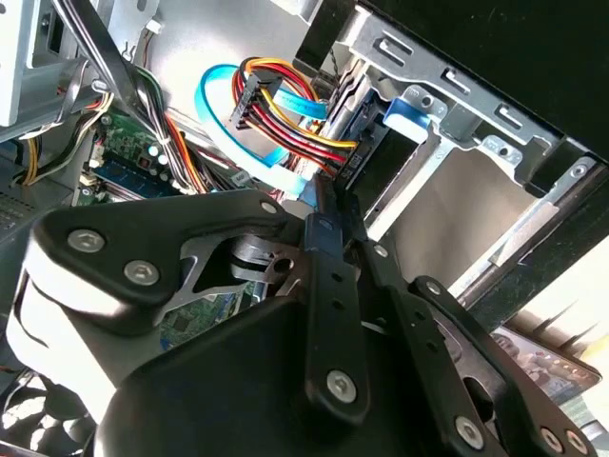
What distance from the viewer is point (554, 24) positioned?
0.343 ft

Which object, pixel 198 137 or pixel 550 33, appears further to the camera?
pixel 198 137

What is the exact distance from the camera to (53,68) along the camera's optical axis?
21.2cm

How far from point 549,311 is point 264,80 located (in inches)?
14.76

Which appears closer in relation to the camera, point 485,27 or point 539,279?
point 485,27

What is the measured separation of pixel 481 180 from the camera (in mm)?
215

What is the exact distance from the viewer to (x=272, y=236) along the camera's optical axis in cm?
11.2

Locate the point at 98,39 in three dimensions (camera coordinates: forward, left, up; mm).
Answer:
(165, 91, 83)

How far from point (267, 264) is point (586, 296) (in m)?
0.380

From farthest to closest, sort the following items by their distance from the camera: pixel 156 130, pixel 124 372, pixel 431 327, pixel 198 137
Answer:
pixel 198 137 > pixel 156 130 > pixel 431 327 > pixel 124 372

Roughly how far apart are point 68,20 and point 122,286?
15.3cm

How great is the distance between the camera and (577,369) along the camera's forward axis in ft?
1.298

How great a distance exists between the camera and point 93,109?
10.75 inches

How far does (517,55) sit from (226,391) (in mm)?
118

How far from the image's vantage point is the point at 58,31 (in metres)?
0.270

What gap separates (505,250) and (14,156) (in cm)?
38.5

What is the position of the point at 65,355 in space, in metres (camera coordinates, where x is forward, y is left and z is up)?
(0.071, 0.046, -0.025)

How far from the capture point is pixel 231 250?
11.0 centimetres

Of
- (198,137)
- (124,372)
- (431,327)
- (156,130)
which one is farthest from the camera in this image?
(198,137)

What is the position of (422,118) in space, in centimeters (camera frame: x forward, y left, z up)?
(13.4, -4.3, 3.8)

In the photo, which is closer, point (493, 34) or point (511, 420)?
point (511, 420)

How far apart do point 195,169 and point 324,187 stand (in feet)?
0.433

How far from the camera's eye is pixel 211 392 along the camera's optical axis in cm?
6.1
